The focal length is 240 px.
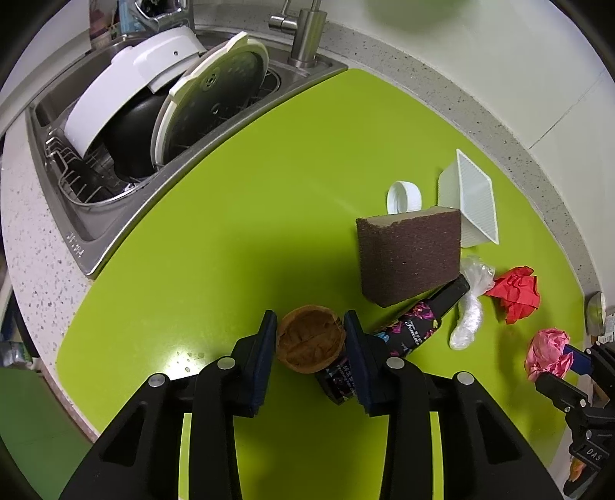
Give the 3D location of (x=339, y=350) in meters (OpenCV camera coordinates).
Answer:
(0.015, 0.045, 0.112)

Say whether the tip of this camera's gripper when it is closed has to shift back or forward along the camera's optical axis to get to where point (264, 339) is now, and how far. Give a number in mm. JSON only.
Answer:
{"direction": "back", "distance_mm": 36}

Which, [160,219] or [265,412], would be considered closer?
[265,412]

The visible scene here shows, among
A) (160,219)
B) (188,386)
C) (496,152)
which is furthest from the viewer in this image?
(496,152)

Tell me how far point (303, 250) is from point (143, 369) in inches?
4.95

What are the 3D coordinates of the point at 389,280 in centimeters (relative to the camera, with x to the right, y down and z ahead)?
(4.3, 1.1, 12.2)

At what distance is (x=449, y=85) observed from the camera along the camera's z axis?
0.771 ft

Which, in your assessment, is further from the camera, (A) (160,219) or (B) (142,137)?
(B) (142,137)

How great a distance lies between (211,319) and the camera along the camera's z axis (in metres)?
0.123

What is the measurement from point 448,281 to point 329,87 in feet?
0.814

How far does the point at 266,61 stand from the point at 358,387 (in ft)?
0.979

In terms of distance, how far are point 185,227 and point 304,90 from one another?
0.667 feet

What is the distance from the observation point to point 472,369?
14.5cm

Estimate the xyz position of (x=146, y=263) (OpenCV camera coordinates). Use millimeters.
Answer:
(-104, 2, 123)

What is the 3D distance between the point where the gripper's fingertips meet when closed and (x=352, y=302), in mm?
31

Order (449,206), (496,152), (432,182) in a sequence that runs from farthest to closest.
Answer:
(496,152), (432,182), (449,206)

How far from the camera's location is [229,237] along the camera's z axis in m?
0.141

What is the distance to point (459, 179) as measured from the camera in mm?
151

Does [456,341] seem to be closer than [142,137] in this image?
Yes

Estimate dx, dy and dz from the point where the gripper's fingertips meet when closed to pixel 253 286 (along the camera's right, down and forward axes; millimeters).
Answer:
(-33, -19, 4)

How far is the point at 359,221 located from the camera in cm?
12.7

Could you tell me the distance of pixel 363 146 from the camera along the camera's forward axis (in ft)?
0.644

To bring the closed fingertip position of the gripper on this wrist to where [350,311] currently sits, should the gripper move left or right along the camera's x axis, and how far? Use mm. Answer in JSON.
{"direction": "right", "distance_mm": 21}

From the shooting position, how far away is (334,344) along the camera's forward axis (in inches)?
4.50

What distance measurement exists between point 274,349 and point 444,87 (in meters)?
0.401

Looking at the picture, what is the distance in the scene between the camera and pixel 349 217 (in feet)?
0.541

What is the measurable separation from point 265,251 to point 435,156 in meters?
0.217
